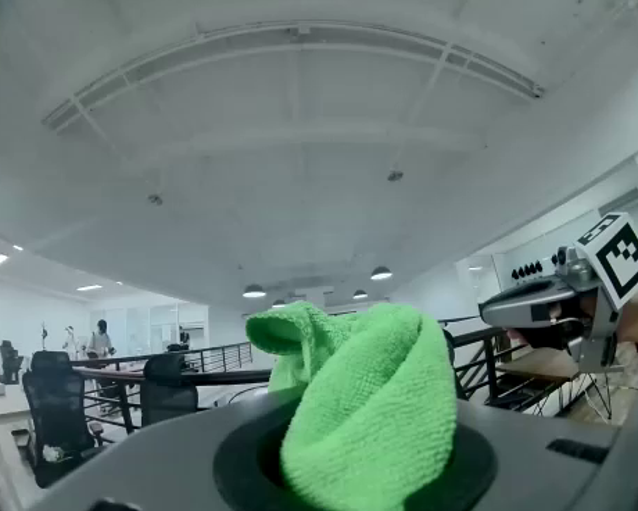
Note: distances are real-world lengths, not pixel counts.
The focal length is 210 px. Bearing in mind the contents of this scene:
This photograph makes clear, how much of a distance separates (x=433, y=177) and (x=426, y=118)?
1.211 metres

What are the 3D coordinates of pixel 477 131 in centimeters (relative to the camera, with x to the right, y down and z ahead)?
(226.0, -191.6, 236.0)

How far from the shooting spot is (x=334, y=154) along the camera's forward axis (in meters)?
2.940

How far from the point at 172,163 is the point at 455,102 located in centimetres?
388.0

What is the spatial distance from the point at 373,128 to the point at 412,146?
69.6cm

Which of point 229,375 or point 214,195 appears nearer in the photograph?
point 229,375

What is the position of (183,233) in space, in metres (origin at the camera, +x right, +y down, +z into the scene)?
(-2.789, -0.477, 4.042)

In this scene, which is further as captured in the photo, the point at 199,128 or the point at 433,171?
the point at 433,171

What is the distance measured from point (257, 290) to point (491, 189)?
4896 millimetres

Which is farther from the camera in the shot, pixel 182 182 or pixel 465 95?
pixel 182 182

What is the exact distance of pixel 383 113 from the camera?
7.622 ft

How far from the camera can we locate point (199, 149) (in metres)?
2.581

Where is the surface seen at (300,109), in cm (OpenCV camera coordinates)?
(-25.9, -174.6, 227.6)

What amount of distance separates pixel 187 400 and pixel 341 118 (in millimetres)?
3060

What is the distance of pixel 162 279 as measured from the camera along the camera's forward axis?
3.836m

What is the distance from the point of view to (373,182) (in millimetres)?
3466

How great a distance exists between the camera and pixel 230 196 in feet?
11.594

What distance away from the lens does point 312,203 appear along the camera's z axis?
391.8 centimetres

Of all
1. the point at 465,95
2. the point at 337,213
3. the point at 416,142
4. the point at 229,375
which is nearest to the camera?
the point at 229,375

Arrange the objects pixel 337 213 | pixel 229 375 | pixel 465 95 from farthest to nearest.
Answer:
pixel 337 213, pixel 465 95, pixel 229 375

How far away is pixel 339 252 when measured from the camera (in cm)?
574.9

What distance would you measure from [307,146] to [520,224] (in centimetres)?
317.2

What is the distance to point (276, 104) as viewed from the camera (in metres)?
2.191
